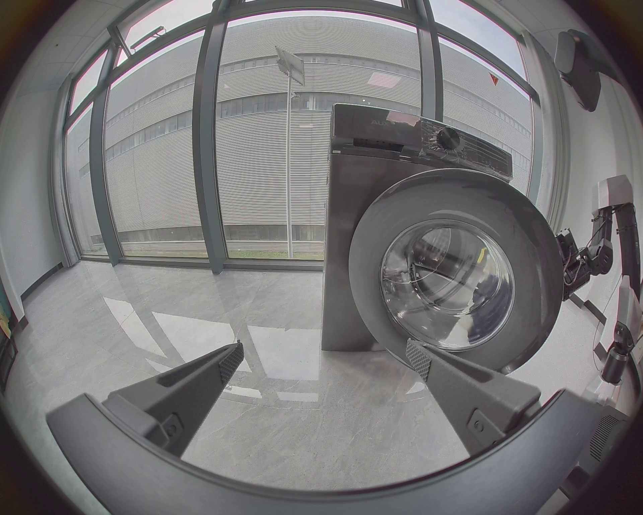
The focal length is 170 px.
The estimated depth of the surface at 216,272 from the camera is 47 inches.
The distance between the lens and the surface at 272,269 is 51 inches.
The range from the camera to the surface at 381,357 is 26 inches.
